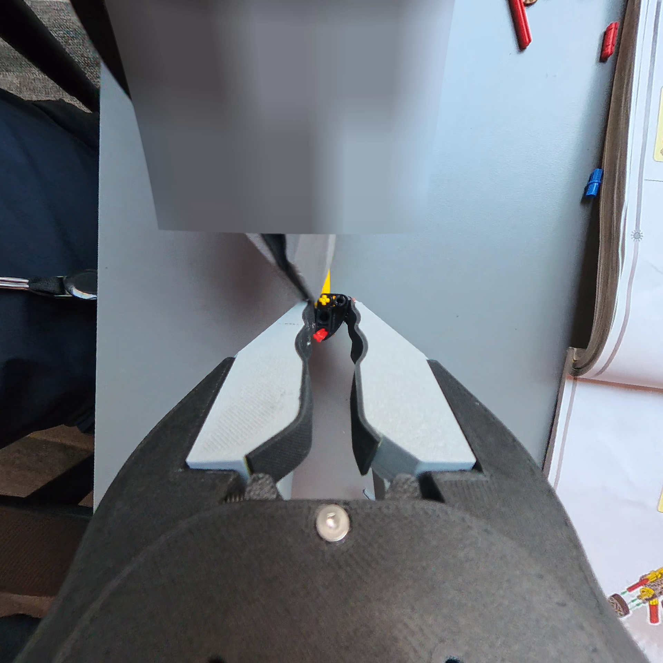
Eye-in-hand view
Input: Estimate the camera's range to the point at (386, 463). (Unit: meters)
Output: about 0.07 meters
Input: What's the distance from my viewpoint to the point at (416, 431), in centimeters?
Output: about 7 centimeters
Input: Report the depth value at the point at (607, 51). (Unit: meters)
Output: about 0.15 meters
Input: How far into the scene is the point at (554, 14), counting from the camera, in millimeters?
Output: about 156 millimeters
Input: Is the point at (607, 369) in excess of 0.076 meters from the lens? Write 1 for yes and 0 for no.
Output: 1
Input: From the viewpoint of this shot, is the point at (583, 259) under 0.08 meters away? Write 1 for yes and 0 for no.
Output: 0
